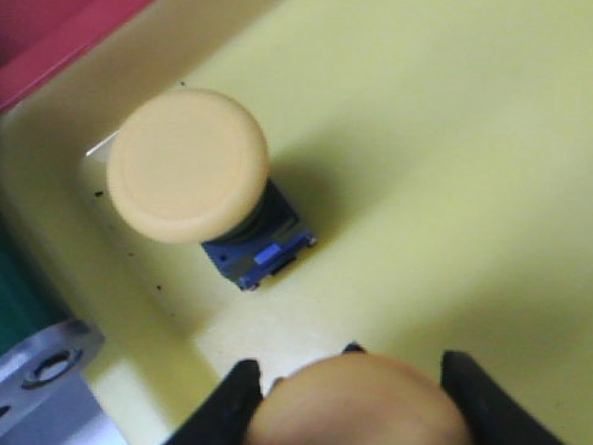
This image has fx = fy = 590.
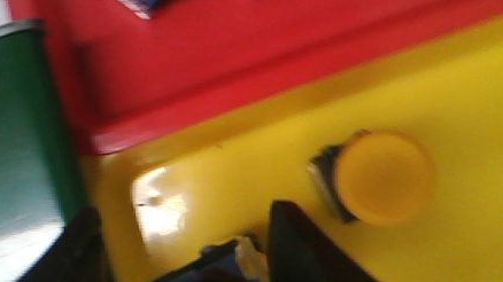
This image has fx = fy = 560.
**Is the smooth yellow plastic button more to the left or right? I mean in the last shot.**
right

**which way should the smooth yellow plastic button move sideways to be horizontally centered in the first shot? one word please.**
right

